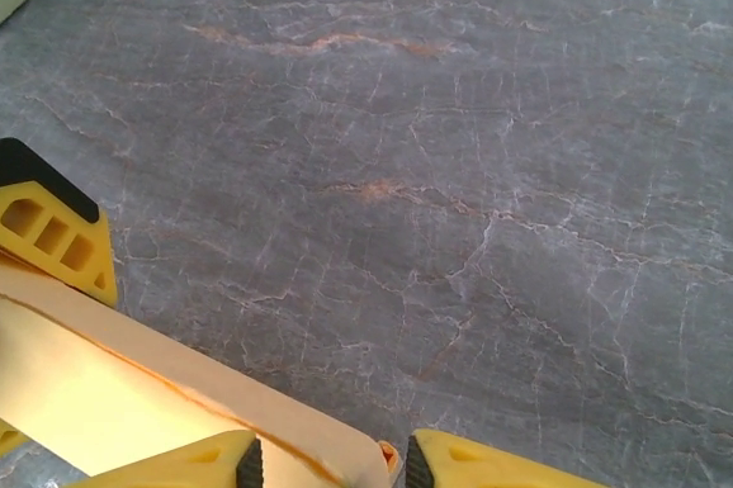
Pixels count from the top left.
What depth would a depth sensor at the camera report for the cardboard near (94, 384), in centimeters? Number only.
13.4

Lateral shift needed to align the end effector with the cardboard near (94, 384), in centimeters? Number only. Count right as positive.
-6.5

